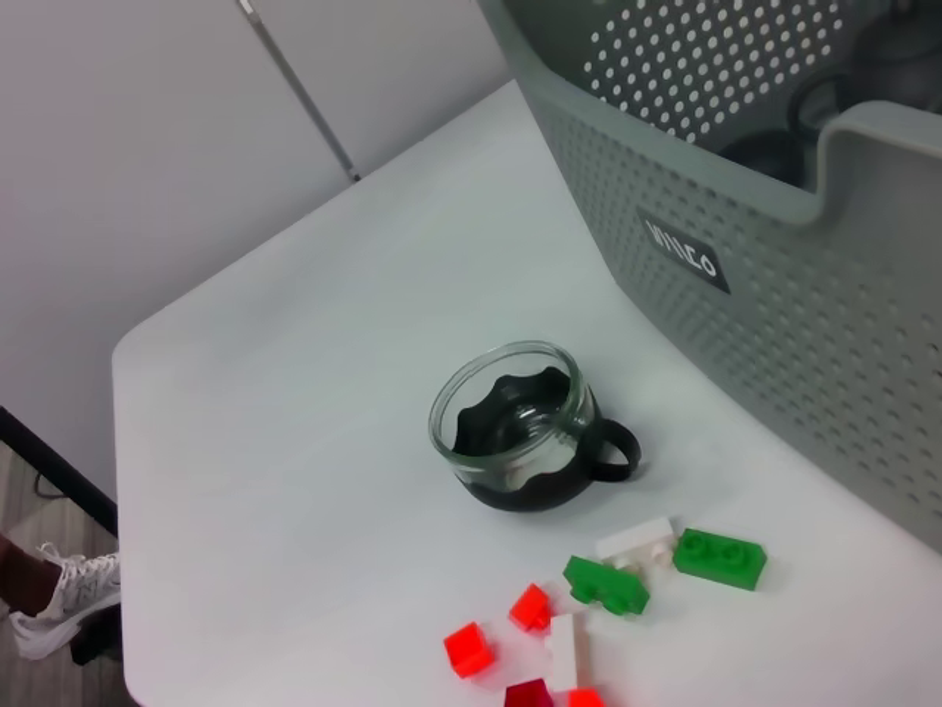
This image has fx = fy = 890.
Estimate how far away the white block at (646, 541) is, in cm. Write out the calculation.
True span ≈ 3.2 cm
Endpoints: (596, 547), (675, 539)
Span in the image = √((675 - 596)² + (547 - 539)²) = 79 px
Distance from the camera = focal length × true span / span in the image = 890 × 3.2 / 79 = 36.1 cm
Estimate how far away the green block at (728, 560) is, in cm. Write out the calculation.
True span ≈ 3.2 cm
Endpoints: (677, 548), (761, 569)
Span in the image = √((761 - 677)² + (569 - 548)²) = 87 px
Distance from the camera = focal length × true span / span in the image = 890 × 3.2 / 87 = 32.7 cm
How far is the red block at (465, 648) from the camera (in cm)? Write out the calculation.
True span ≈ 1.8 cm
Endpoints: (457, 632), (478, 671)
Span in the image = √((478 - 457)² + (671 - 632)²) = 44 px
Distance from the camera = focal length × true span / span in the image = 890 × 1.8 / 44 = 36.4 cm
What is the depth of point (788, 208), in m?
0.231
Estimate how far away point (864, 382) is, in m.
0.271
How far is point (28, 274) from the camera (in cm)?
74.7
